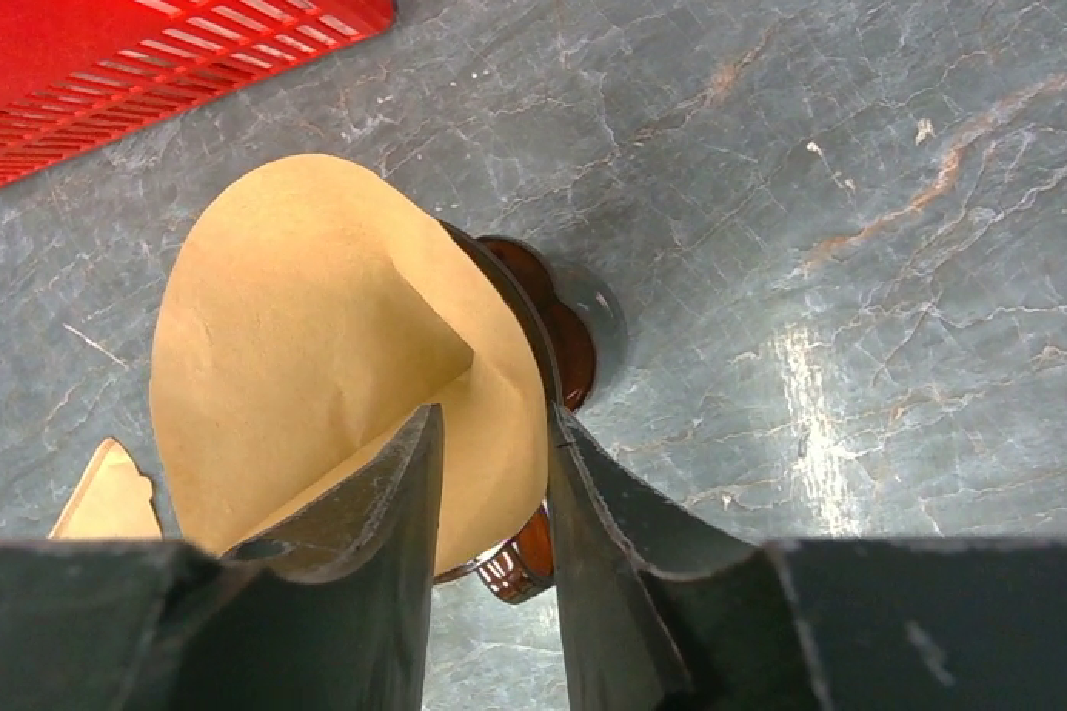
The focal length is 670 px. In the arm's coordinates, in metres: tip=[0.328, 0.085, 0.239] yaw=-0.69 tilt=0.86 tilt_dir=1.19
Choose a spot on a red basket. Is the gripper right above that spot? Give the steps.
Red basket: at (20, 65)
Going straight down, the gripper lands at: (633, 345)
Gap right in the image ≈ -0.264 m
Gap up in the image ≈ 0.137 m
Image right, in the arm's axes = (cos(yaw), sin(yaw)) = (cos(-0.69), sin(-0.69)) = (0.771, -0.637)
Image up, in the arm's axes = (-sin(yaw), cos(yaw)) = (0.637, 0.771)
Move = gap right × image right + gap up × image up = -0.264 × (0.771, -0.637) + 0.137 × (0.637, 0.771) = (-0.116, 0.274) m
Target = tip + move = (0.328, 0.085) + (-0.116, 0.274) = (0.212, 0.359) m
Distance to move = √((-0.116)² + 0.274²) = 0.298 m
Lined up (within 0.02 m)? 0.298 ≥ 0.02, so no
